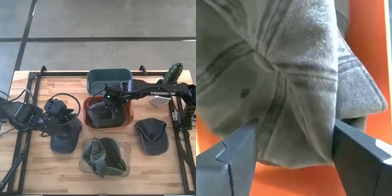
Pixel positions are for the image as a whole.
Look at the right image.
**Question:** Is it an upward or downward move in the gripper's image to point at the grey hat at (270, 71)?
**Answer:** up

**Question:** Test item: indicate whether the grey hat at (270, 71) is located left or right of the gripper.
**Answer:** left

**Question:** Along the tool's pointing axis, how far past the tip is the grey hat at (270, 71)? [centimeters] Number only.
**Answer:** 1

